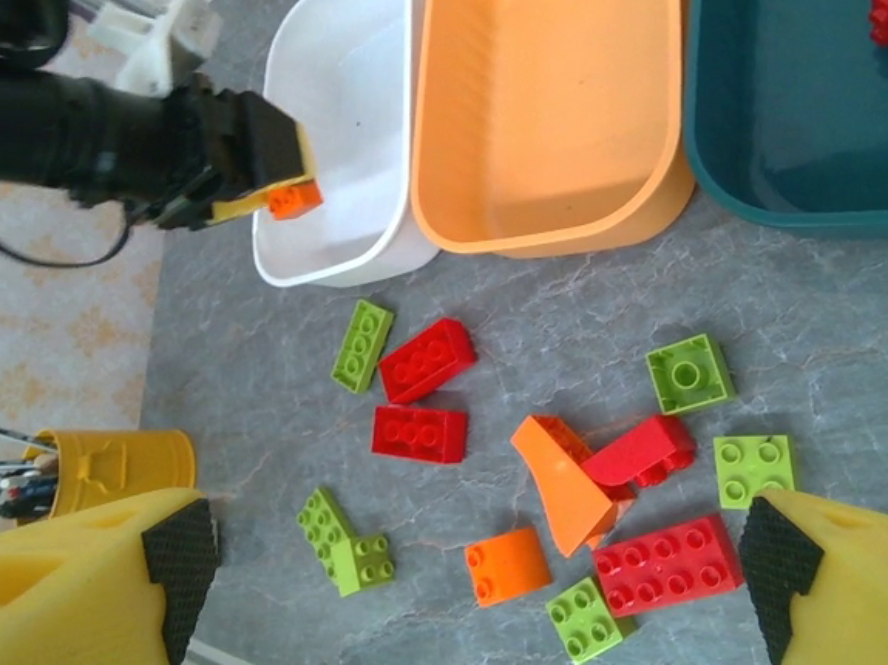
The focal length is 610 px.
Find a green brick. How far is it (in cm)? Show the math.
Position in the image: (689, 372)
Endpoints: (655, 387), (725, 364)
Apparent size = √((725 - 655)² + (387 - 364)²) = 74 px
True size ≈ 3.5 cm
Depth = focal length · true size / apparent size = 610 · 3.5 / 74 = 28.9 cm
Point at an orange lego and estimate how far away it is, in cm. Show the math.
Position in the image: (507, 565)
Endpoints: (472, 578), (542, 555)
Apparent size = √((542 - 472)² + (578 - 555)²) = 74 px
True size ≈ 4.1 cm
Depth = focal length · true size / apparent size = 610 · 4.1 / 74 = 33.8 cm
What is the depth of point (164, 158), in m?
0.317
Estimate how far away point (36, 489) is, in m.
0.471
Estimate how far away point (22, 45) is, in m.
0.267
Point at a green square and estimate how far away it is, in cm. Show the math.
Position in the image: (751, 463)
Endpoints: (717, 473), (794, 469)
Apparent size = √((794 - 717)² + (473 - 469)²) = 77 px
True size ≈ 3.2 cm
Depth = focal length · true size / apparent size = 610 · 3.2 / 77 = 25.4 cm
